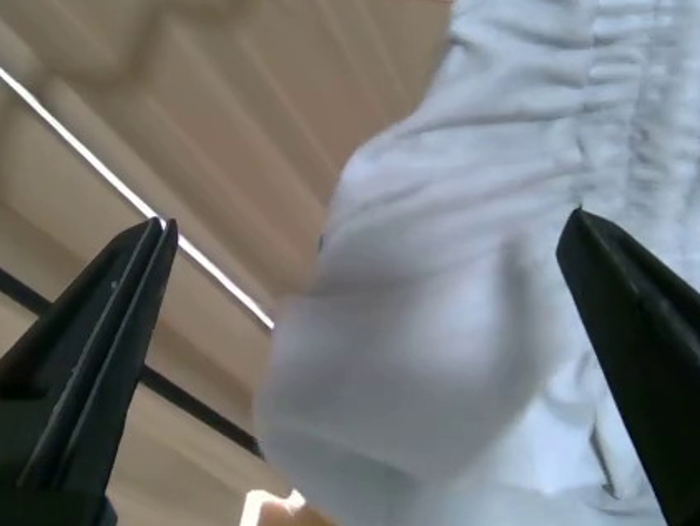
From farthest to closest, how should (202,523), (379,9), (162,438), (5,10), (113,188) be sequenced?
1. (202,523)
2. (162,438)
3. (379,9)
4. (113,188)
5. (5,10)

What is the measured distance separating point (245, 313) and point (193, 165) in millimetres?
282

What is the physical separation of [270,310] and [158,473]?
0.385 m

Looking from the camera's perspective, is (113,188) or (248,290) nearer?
(113,188)

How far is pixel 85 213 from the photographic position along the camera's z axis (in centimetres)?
70.4

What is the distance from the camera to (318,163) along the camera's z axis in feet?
2.976

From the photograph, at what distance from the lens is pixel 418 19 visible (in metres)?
0.886

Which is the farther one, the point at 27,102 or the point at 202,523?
the point at 202,523

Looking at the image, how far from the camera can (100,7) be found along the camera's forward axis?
1.999ft

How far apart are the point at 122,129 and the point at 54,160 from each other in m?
0.090

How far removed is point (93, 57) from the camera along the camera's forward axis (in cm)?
63.5

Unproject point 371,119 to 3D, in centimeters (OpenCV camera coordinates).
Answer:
(3.4, -24.4, 91.5)

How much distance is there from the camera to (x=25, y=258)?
0.702 meters

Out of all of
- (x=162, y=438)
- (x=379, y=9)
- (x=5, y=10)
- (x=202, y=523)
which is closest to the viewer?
(x=5, y=10)

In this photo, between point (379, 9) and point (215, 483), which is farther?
point (215, 483)

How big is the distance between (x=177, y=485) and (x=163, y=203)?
2.022 ft

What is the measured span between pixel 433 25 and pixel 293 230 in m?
0.417

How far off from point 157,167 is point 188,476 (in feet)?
2.190

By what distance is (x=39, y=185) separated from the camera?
656 mm

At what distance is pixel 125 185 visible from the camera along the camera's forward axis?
2.297ft

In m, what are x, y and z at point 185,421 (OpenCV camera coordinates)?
(-0.304, 0.290, 0.988)

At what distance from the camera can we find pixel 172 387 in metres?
0.713

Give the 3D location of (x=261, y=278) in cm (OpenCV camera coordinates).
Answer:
(-15.5, 2.6, 93.8)
